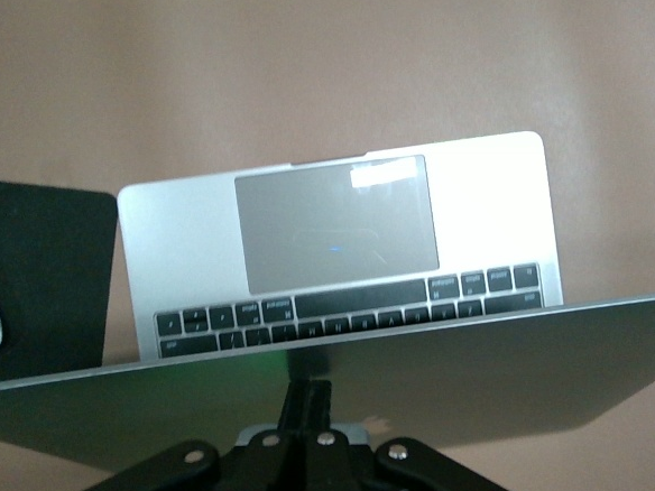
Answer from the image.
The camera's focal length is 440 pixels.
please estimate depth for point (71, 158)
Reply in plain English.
Point (71, 158) sits 0.317m from the camera.
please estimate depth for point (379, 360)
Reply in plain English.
Point (379, 360) sits 0.162m from the camera.
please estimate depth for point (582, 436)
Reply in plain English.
Point (582, 436) sits 0.306m from the camera.
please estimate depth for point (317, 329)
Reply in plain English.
Point (317, 329) sits 0.307m from the camera.
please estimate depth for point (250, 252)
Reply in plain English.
Point (250, 252) sits 0.308m from the camera.
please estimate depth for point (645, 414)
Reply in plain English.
Point (645, 414) sits 0.305m from the camera.
